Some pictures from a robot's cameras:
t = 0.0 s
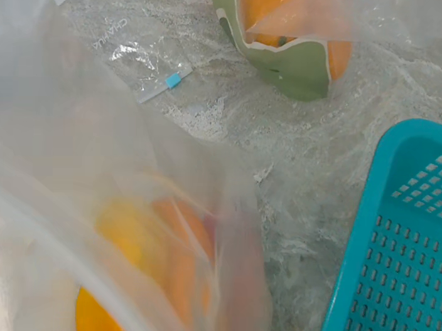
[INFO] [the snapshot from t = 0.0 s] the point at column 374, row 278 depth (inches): 15.7
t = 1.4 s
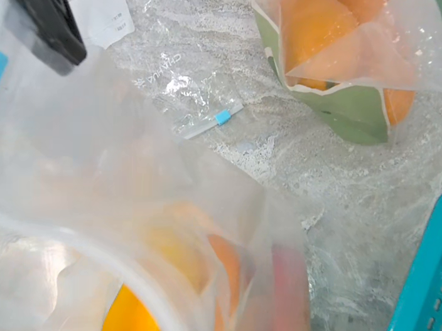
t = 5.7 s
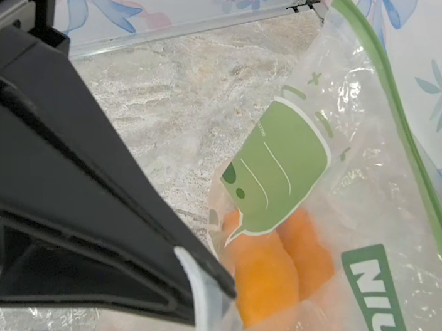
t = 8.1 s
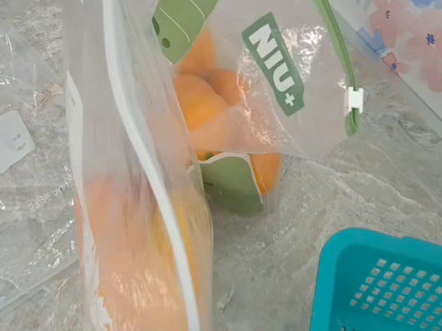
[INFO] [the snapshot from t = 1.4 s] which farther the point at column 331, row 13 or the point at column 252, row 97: point at column 252, row 97
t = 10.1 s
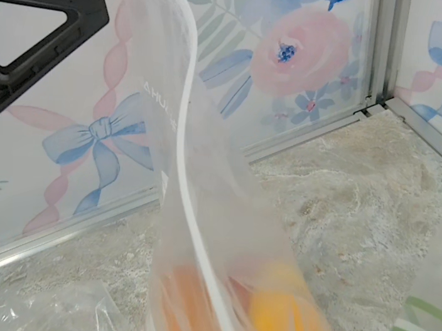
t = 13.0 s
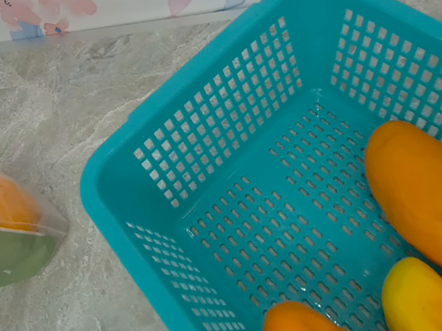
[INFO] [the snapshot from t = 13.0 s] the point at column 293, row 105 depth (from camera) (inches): 16.7
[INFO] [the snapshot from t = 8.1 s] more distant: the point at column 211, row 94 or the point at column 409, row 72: point at column 409, row 72
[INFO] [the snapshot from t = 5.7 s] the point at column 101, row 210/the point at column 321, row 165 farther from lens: point at column 321, row 165
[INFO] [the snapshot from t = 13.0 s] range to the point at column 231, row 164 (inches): 16.0
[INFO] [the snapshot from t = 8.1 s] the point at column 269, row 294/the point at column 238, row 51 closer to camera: point at column 238, row 51
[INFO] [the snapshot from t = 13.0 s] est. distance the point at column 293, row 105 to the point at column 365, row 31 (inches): 3.9
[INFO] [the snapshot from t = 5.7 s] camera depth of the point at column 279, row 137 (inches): 12.6
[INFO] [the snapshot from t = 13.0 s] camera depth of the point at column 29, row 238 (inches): 14.3
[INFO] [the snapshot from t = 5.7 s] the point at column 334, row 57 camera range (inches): 11.7
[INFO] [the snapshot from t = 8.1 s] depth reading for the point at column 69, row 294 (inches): 16.5
